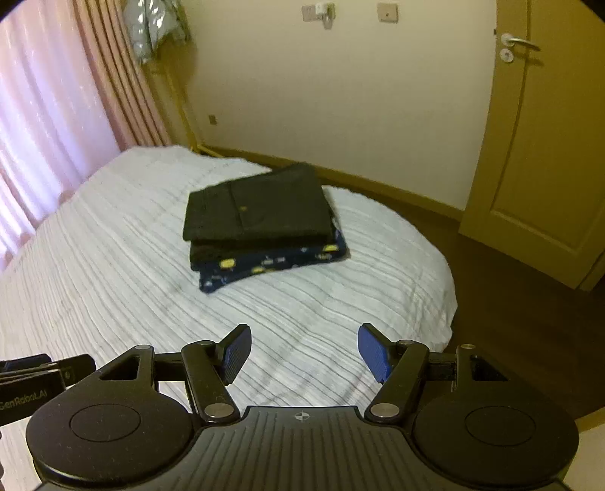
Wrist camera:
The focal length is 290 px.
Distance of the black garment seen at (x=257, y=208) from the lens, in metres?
The camera depth at the black garment seen at (x=257, y=208) is 0.56 meters.
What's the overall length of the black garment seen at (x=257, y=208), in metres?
The longest side of the black garment seen at (x=257, y=208) is approximately 0.30 meters.
